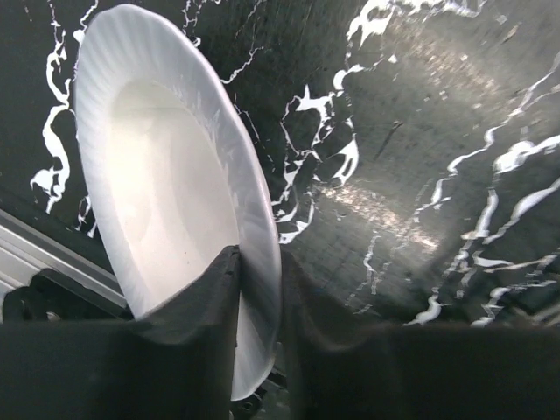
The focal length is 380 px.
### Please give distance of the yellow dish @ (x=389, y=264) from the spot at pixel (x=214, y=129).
I don't see any yellow dish in this image.

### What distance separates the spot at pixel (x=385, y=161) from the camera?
8.6 in

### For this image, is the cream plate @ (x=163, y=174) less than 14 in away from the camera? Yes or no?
yes

